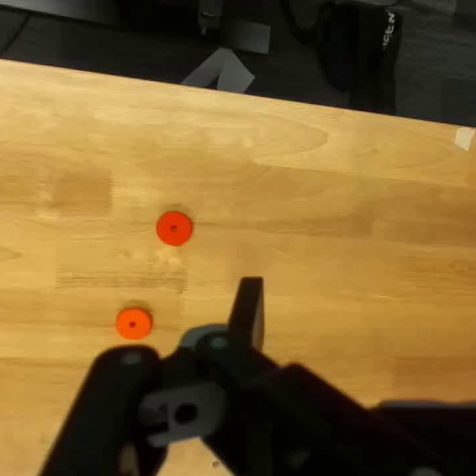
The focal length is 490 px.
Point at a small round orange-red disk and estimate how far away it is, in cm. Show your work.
Position in the image: (174, 225)
Endpoints: (156, 229), (192, 229)
Size in the image = 192 − 156 = 36 px
True size ≈ 3.7 cm
Distance from the camera = focal length × true size / size in the image = 490 × 3.7 / 36 = 50.4 cm
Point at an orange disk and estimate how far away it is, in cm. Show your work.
Position in the image: (133, 318)
Endpoints: (116, 323), (151, 323)
Size in the image = 151 − 116 = 35 px
True size ≈ 3.6 cm
Distance from the camera = focal length × true size / size in the image = 490 × 3.6 / 35 = 50.4 cm
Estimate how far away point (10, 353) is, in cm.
51.4
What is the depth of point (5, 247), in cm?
48.9
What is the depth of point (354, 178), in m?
0.560
